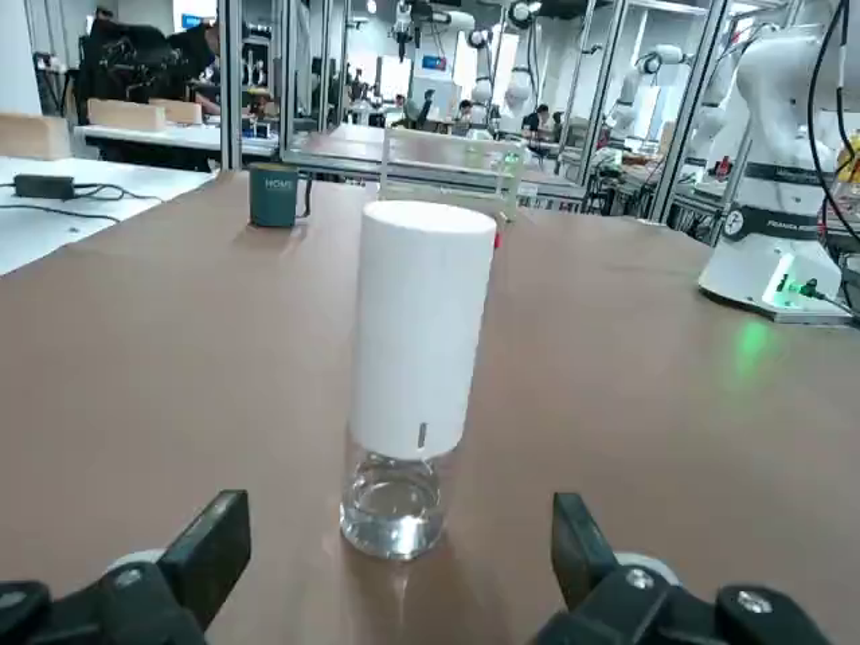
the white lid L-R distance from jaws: right by 0.2 centimeters
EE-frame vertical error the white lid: up by 3.7 centimeters
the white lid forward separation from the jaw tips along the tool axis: 8.3 centimeters
